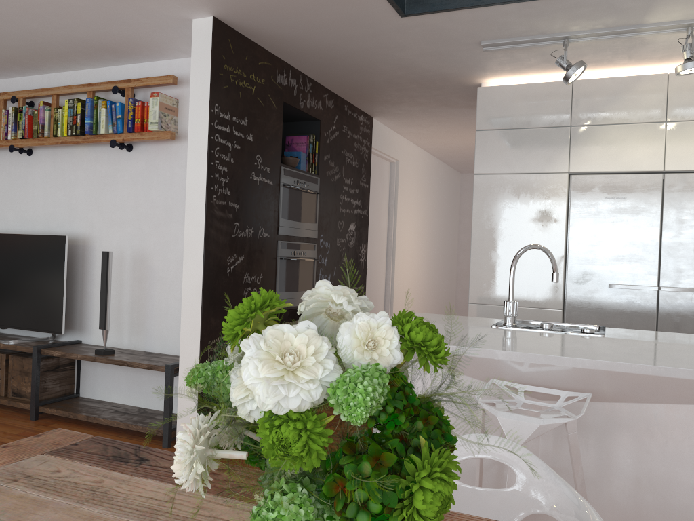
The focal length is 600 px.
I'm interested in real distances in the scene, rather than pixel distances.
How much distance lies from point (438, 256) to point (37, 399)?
5.21 meters

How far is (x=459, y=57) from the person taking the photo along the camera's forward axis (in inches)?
151

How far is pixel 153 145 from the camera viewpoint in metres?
4.19

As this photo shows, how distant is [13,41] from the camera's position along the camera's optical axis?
12.7 feet

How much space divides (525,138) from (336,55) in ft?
4.60

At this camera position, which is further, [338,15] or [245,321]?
[338,15]

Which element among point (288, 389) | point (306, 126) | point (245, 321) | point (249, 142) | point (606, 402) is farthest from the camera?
point (306, 126)

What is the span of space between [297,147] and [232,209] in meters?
1.13

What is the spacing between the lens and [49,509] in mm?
1073

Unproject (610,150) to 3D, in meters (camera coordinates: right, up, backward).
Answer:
(1.71, 0.72, -3.91)

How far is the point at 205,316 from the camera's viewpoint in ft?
11.1

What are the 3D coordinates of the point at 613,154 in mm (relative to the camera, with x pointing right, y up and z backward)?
(1728, 689, -3904)

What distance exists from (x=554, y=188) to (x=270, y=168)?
1.91 meters

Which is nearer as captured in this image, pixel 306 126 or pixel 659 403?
pixel 659 403

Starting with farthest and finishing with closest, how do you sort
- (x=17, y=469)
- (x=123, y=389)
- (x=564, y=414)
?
1. (x=123, y=389)
2. (x=564, y=414)
3. (x=17, y=469)

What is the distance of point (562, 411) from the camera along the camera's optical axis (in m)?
2.08

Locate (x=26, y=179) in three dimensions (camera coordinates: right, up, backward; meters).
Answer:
(-2.50, 0.63, -4.68)

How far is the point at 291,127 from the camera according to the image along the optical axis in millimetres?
4707

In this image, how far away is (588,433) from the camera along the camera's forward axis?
2.26m

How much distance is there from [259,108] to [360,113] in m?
1.69

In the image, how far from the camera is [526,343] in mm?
2437

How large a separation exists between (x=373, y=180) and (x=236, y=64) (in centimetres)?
259

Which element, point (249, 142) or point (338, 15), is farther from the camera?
point (249, 142)
